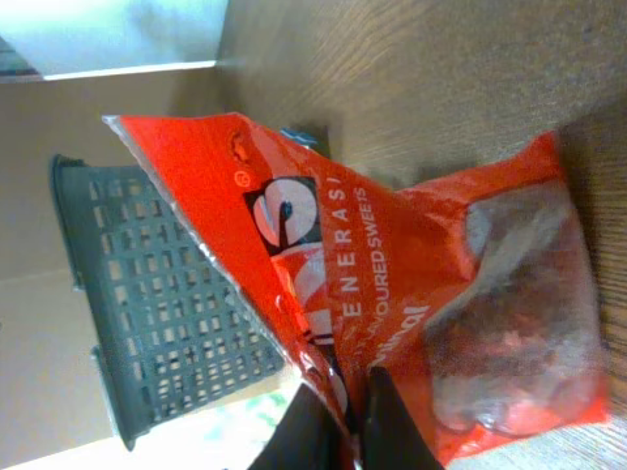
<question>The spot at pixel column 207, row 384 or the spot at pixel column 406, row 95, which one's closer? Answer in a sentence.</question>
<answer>Between the spot at pixel column 406, row 95 and the spot at pixel column 207, row 384, the lens is nearest to the spot at pixel column 406, row 95.</answer>
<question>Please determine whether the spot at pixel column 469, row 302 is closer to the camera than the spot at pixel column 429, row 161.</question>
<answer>Yep</answer>
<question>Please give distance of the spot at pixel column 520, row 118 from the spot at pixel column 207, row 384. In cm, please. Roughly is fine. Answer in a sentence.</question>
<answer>The distance from the spot at pixel column 520, row 118 to the spot at pixel column 207, row 384 is 59cm.</answer>
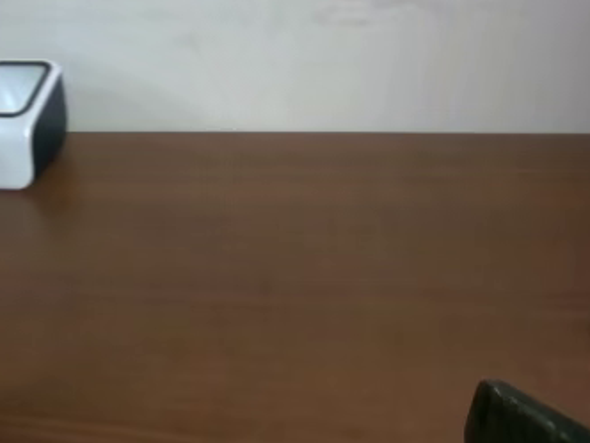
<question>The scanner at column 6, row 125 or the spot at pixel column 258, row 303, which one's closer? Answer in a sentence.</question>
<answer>Between the spot at pixel column 258, row 303 and the scanner at column 6, row 125, the lens is nearest to the spot at pixel column 258, row 303.</answer>
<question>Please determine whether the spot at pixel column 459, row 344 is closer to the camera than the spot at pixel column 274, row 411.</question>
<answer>Nope</answer>
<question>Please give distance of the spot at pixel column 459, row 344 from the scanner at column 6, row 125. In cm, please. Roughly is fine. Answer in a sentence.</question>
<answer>The distance from the spot at pixel column 459, row 344 to the scanner at column 6, row 125 is 40cm.</answer>
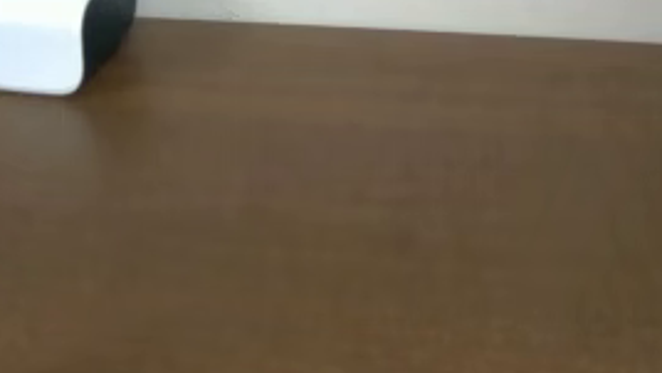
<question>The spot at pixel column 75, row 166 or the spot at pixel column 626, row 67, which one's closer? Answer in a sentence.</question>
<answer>Between the spot at pixel column 626, row 67 and the spot at pixel column 75, row 166, the lens is nearest to the spot at pixel column 75, row 166.</answer>
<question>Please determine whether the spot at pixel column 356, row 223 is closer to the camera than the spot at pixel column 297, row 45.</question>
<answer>Yep</answer>
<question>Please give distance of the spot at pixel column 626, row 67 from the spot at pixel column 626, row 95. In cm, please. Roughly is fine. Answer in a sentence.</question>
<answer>The distance from the spot at pixel column 626, row 67 to the spot at pixel column 626, row 95 is 5cm.</answer>
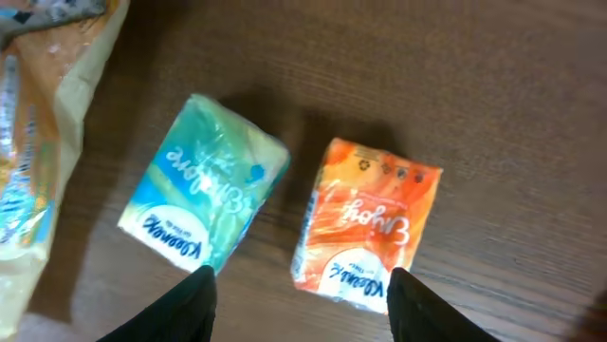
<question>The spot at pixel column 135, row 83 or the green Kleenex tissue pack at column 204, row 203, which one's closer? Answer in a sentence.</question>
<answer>Between the green Kleenex tissue pack at column 204, row 203 and the spot at pixel column 135, row 83, the lens is nearest to the green Kleenex tissue pack at column 204, row 203.</answer>
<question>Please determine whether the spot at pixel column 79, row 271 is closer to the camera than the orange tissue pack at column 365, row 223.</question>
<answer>Nope</answer>
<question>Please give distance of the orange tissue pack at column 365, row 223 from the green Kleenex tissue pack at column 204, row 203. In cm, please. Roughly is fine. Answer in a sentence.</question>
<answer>The distance from the orange tissue pack at column 365, row 223 to the green Kleenex tissue pack at column 204, row 203 is 7cm.</answer>
